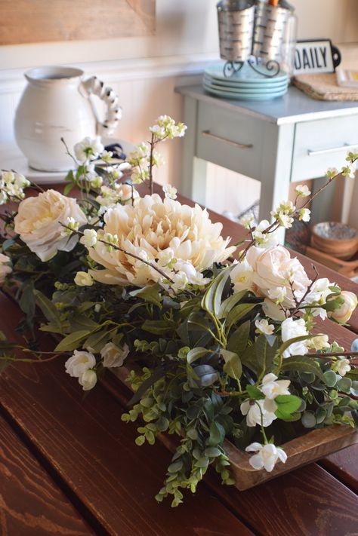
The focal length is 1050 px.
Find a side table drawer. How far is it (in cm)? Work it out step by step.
Pixel: (229, 139)
Opposite edges: (199, 112), (260, 166)
Apparent span = √((260 - 199)² + (166 - 112)²) = 81 px
True span ≈ 24.8 cm
Distance = focal length · true span / apparent span = 1050 · 24.8 / 81 = 321.5 cm
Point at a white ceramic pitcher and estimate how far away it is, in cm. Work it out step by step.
Pixel: (60, 115)
Opposite edges: (25, 155), (94, 76)
Apparent span = √((94 - 25)² + (155 - 76)²) = 105 px
True span ≈ 26.1 cm
Distance = focal length · true span / apparent span = 1050 · 26.1 / 105 = 261.0 cm
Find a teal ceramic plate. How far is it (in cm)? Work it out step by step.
Pixel: (245, 95)
Opposite edges: (204, 88), (283, 94)
Apparent span = √((283 - 204)² + (94 - 88)²) = 79 px
True span ≈ 23.7 cm
Distance = focal length · true span / apparent span = 1050 · 23.7 / 79 = 315.0 cm
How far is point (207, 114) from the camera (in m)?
3.238
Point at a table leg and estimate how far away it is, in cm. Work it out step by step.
Pixel: (275, 169)
Opposite edges: (279, 125), (279, 240)
Apparent span = 240 - 125 = 115 px
True span ≈ 33.6 cm
Distance = focal length · true span / apparent span = 1050 · 33.6 / 115 = 306.8 cm
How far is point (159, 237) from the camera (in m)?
1.876
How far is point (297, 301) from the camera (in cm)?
181.3
